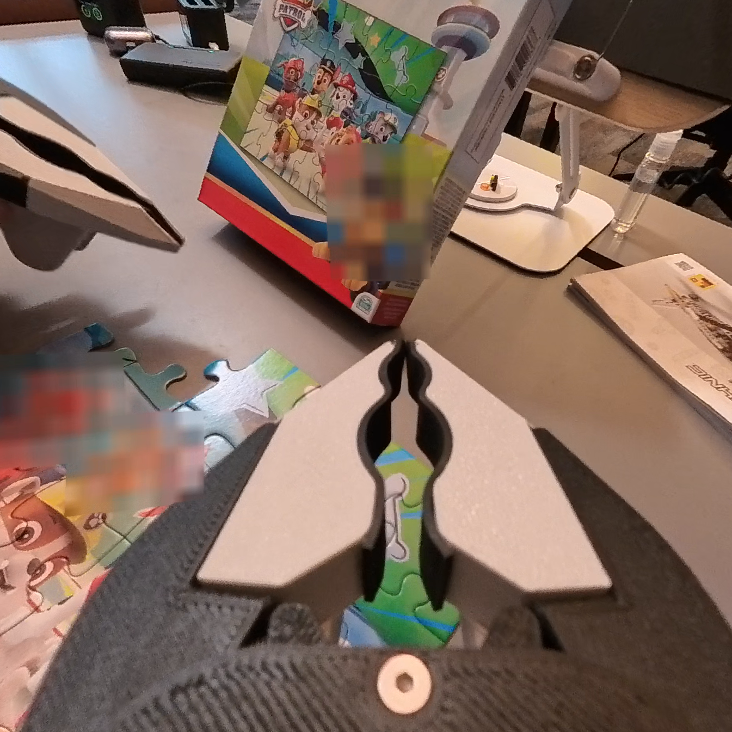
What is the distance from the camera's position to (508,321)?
305mm

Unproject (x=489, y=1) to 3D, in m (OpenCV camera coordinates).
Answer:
(0.062, -0.177, 0.216)

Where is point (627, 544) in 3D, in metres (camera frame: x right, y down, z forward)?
(0.042, 0.029, 0.065)

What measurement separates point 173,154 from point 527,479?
0.473 m

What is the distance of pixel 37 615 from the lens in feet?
0.587

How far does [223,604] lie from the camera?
6.3cm

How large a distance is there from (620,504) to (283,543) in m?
0.058

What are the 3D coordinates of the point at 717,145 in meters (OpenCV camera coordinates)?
(1.318, -0.819, 1.540)

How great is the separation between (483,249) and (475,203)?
0.200 ft

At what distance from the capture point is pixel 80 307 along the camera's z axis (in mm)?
296

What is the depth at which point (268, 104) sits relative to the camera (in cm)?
30.2

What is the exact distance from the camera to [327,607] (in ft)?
0.229

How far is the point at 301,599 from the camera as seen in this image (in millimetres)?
65

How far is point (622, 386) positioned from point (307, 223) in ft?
0.747

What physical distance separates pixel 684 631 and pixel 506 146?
1.815 ft

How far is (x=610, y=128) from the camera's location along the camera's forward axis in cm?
257.0

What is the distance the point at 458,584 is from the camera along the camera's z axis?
0.070m
